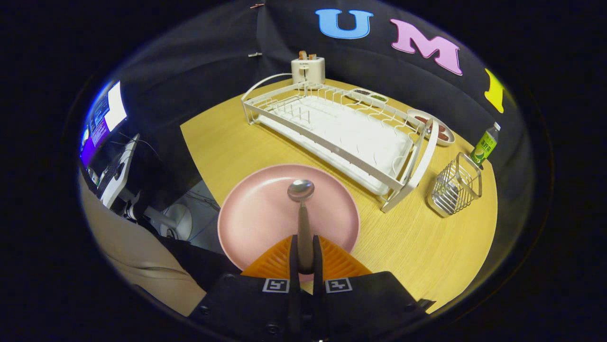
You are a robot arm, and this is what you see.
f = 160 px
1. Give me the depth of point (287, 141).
around 13.2 inches
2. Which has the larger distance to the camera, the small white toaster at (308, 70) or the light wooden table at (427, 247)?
the small white toaster
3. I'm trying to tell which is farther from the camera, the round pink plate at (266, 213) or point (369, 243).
the round pink plate at (266, 213)
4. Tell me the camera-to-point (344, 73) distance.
around 25.4 inches
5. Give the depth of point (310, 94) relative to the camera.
around 20.0 inches
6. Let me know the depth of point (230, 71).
around 26.3 inches
